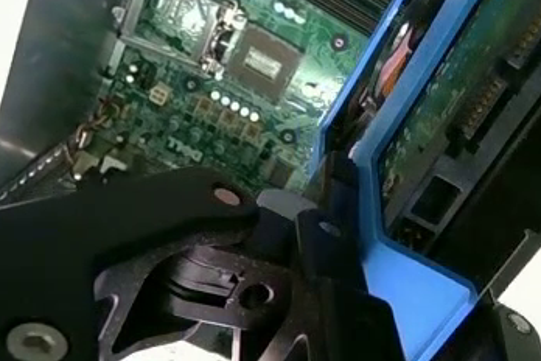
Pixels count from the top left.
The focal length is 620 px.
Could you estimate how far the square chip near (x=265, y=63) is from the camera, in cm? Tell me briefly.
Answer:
Relative to the camera, the square chip near (x=265, y=63) sits at a depth of 41.2cm.
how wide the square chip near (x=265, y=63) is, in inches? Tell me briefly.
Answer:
The square chip near (x=265, y=63) has a width of 1.6in.
